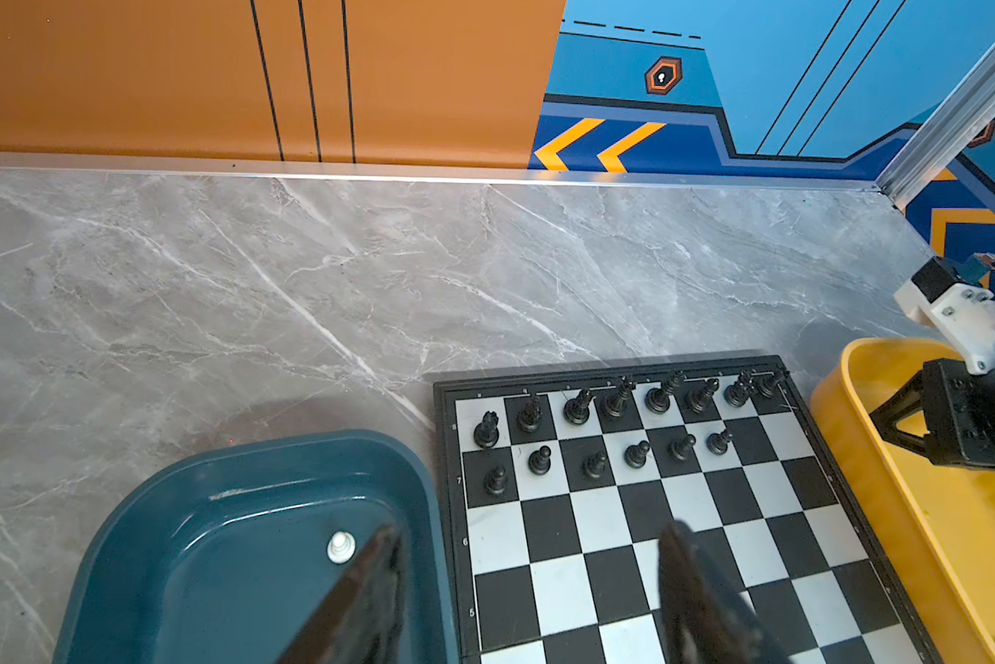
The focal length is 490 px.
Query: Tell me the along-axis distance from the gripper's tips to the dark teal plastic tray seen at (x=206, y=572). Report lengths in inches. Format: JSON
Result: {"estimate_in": 4.8}
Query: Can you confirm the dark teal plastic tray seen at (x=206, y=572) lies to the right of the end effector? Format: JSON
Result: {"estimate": false}
